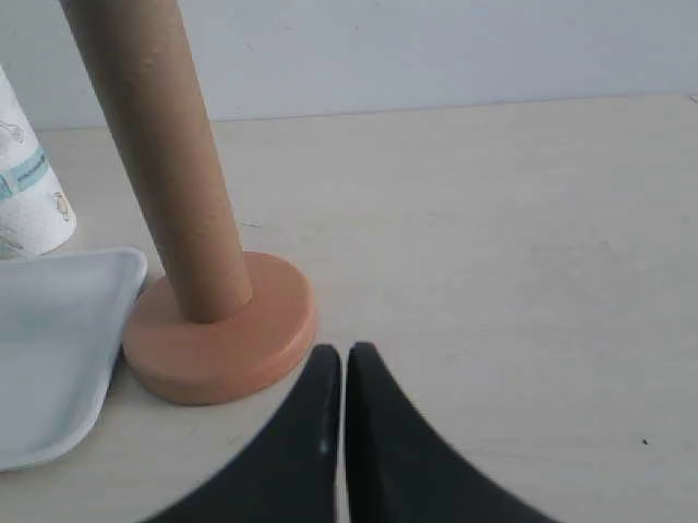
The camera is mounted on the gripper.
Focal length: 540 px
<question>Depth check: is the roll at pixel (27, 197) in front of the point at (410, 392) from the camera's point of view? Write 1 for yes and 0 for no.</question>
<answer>0</answer>
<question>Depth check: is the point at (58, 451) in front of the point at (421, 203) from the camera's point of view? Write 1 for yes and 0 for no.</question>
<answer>1</answer>
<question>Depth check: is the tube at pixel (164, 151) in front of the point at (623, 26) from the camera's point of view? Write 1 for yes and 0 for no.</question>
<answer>1</answer>
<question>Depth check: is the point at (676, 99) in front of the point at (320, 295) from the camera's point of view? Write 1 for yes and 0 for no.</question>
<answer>0</answer>
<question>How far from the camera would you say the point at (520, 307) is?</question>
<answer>37.4 centimeters</answer>
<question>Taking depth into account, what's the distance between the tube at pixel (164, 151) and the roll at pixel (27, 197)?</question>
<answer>24.5 centimeters</answer>
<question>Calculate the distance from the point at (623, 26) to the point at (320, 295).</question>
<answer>46.6 centimeters</answer>
